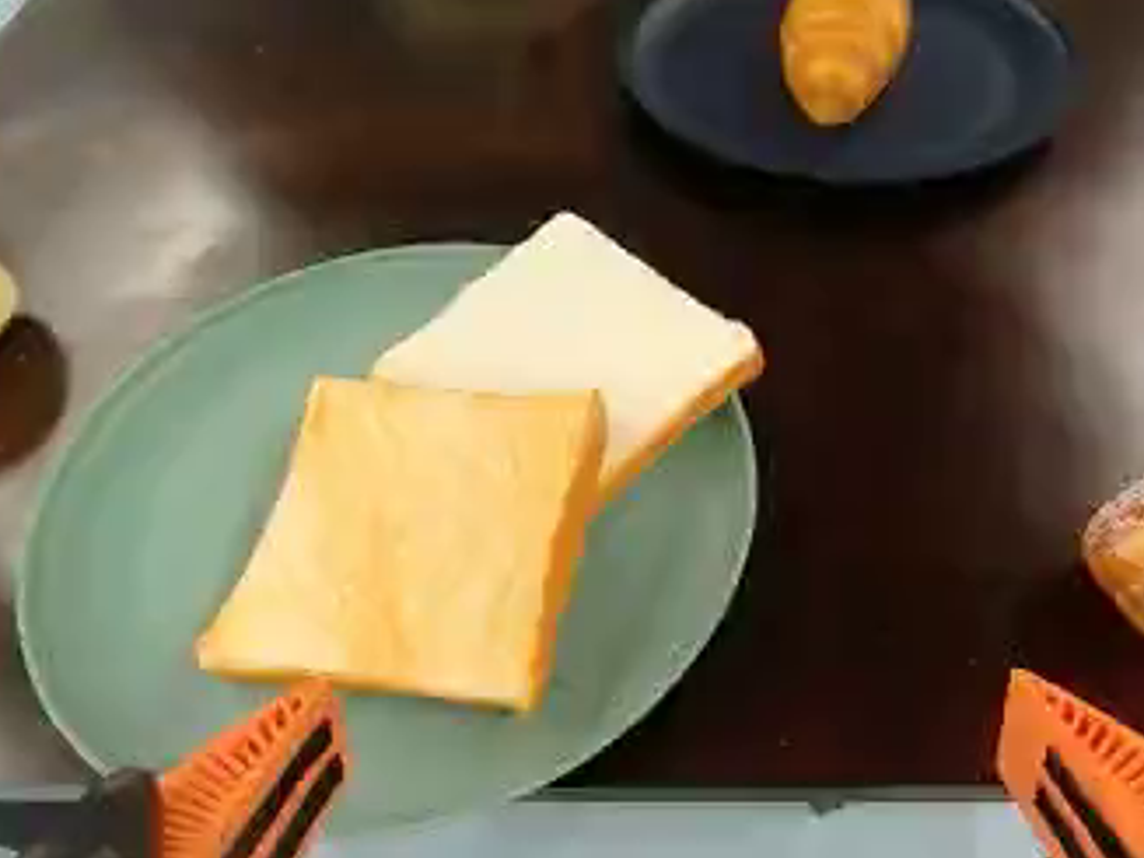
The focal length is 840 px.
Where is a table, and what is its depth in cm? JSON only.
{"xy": [921, 376], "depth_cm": 34.2}
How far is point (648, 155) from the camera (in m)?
0.430
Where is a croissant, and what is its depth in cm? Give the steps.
Location: (844, 36)
Endpoints: (778, 40), (907, 40)
Apparent span = 907 - 778 = 129 px
Actual span ≈ 6.7 cm
Distance from the camera = focal length * actual span / apparent span = 840 * 6.7 / 129 = 43.6 cm
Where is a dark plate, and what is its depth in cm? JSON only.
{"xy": [1005, 103], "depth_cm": 44.5}
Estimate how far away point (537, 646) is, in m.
0.245
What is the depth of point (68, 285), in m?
0.378
